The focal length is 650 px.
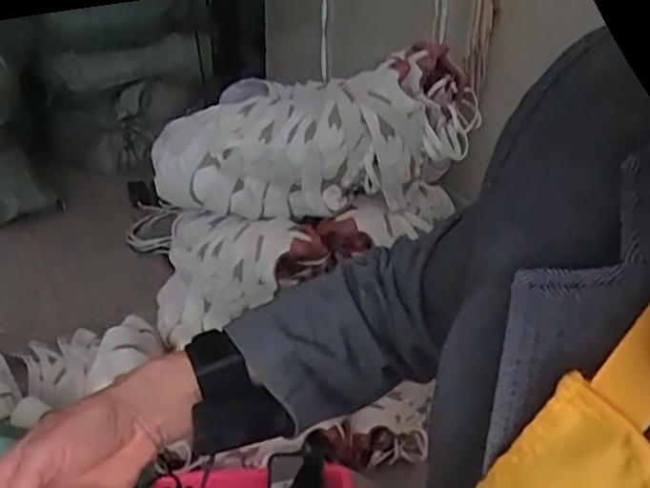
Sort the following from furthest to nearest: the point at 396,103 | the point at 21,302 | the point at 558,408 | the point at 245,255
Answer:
the point at 21,302 → the point at 245,255 → the point at 396,103 → the point at 558,408

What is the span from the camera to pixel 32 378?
98.6 centimetres

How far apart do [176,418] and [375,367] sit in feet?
0.468

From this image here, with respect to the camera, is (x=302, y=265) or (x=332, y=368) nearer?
(x=332, y=368)

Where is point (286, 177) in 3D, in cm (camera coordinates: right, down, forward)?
(-4.6, -7.9, 77.7)

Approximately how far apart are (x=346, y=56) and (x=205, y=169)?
1.542ft

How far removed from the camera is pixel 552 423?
0.716 ft

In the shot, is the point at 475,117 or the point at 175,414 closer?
the point at 175,414

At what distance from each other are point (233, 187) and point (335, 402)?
39.1cm

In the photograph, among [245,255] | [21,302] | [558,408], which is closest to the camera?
[558,408]

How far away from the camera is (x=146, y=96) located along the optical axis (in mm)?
930

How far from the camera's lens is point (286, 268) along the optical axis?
2.629ft

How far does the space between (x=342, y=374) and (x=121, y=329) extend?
1.850 feet

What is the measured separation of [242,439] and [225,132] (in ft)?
1.299

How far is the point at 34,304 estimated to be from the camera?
125.6cm

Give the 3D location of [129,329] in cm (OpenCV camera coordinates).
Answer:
(-27.9, 12.2, 93.4)

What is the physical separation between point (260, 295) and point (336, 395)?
0.359 m

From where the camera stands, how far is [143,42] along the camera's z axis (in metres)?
0.731

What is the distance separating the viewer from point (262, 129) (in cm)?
73.6

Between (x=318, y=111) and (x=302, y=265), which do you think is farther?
(x=302, y=265)

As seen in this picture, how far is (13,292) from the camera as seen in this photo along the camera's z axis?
1.212 m

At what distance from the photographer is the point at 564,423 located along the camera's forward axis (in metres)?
0.215

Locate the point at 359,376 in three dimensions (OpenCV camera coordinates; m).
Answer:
(0.024, 0.093, 0.458)
